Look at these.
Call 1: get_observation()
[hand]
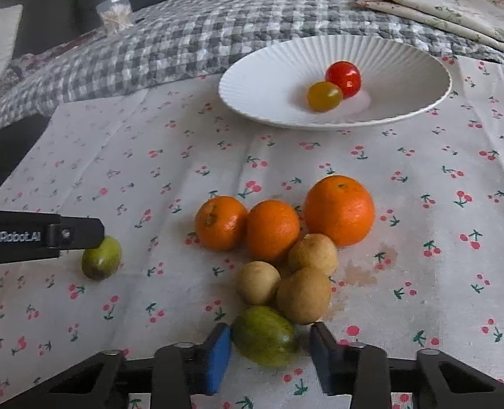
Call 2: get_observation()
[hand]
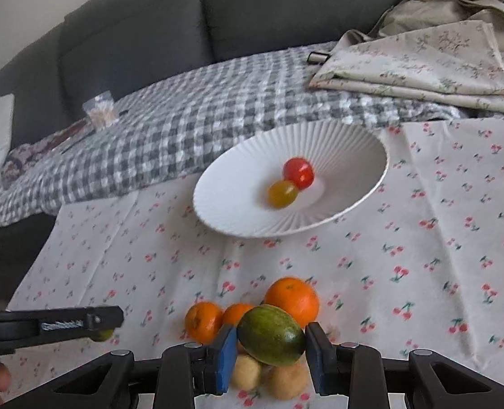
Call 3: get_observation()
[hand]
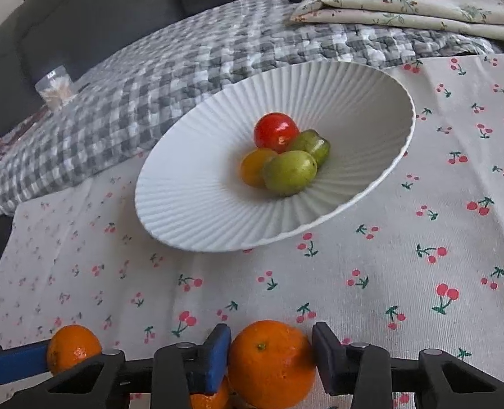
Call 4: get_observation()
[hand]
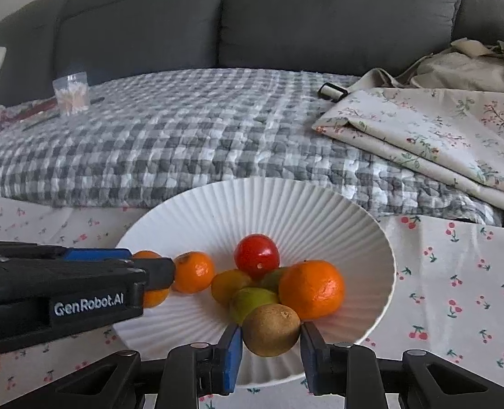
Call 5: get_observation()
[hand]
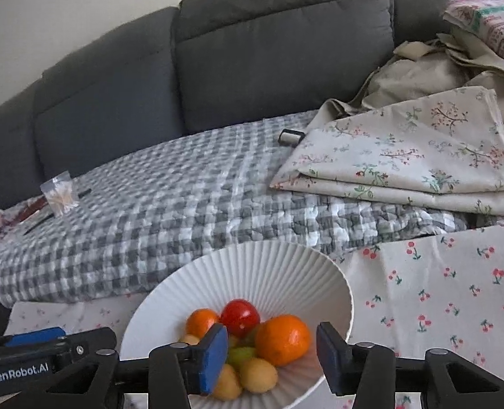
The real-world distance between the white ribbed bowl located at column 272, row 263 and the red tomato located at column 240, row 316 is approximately 7.5 cm.
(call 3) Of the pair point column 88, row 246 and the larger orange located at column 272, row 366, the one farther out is point column 88, row 246.
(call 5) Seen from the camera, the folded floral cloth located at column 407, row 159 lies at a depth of 39.0 cm.
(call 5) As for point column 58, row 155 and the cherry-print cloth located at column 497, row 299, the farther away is point column 58, row 155.
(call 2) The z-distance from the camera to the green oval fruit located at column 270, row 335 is 12.4 cm.
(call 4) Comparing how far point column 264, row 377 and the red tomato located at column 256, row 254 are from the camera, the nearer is point column 264, row 377.
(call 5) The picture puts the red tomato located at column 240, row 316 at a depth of 27.9 cm.
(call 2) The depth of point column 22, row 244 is 64.8 cm.
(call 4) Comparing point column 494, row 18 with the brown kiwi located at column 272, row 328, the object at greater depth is point column 494, row 18.
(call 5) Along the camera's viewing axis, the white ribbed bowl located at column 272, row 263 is 33.7 cm out.
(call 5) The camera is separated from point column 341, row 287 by 26.4 cm.
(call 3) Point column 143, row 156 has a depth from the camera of 37.5 cm.
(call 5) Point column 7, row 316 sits 46.7 cm from the camera.
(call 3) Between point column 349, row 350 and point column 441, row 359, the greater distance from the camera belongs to point column 349, row 350.
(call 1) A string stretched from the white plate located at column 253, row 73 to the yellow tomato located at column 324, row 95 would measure 8.7 cm.
